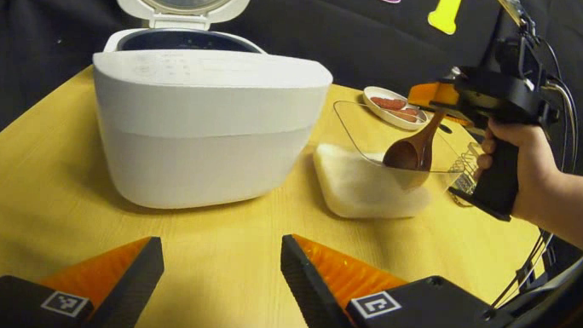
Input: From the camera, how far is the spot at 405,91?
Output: 89.5 cm
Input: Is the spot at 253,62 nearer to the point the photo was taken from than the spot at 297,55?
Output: yes
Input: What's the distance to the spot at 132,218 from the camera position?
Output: 26.0 cm
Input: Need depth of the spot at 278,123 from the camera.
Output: 23.4 cm
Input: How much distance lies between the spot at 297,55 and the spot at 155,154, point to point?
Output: 67.6 cm
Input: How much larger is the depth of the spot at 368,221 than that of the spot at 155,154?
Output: 17.3 cm
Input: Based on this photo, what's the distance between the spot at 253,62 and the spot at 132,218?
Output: 22.7 cm
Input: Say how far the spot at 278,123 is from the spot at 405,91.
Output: 82.4 cm
